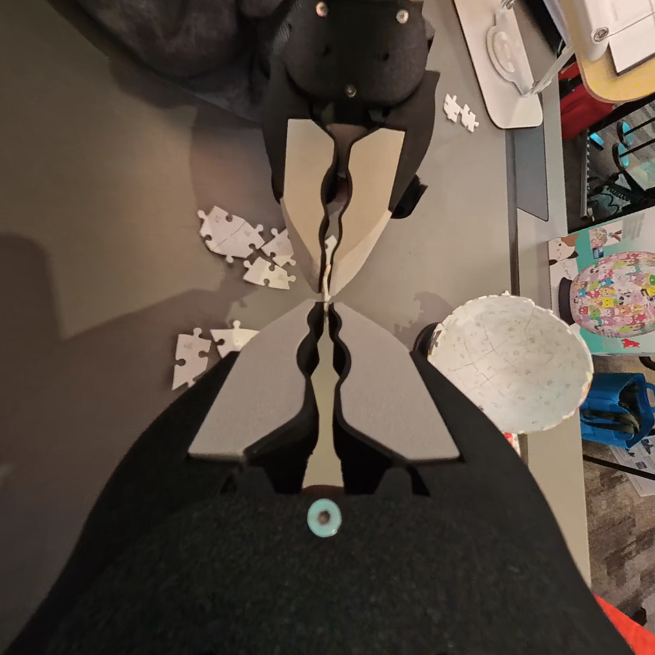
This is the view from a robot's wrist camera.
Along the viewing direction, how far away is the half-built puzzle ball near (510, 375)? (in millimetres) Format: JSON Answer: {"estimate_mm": 312}
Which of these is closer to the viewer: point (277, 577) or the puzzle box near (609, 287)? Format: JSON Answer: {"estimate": "point (277, 577)"}
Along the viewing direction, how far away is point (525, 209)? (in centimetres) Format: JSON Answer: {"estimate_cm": 44.5}
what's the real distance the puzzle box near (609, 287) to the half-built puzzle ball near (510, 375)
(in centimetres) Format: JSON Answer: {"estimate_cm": 23.9}
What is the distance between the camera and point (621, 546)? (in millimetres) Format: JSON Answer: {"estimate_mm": 1832}
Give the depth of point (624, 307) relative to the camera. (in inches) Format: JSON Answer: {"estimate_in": 14.8}
